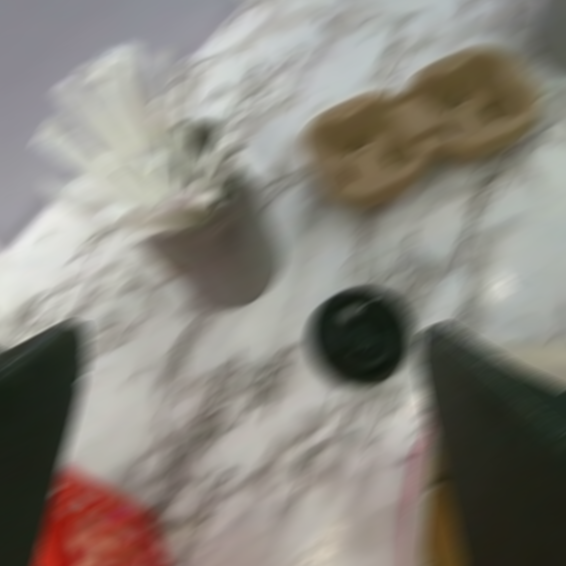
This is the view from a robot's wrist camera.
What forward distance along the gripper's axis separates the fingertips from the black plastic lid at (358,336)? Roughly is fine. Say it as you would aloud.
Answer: Two hundred three millimetres
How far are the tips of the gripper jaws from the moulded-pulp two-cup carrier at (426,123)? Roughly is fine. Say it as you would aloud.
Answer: Four hundred forty-nine millimetres
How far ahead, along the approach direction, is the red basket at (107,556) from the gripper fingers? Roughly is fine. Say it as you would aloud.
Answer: Twelve millimetres
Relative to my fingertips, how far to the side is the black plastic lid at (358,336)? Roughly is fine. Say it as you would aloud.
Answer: Seventy-nine millimetres right
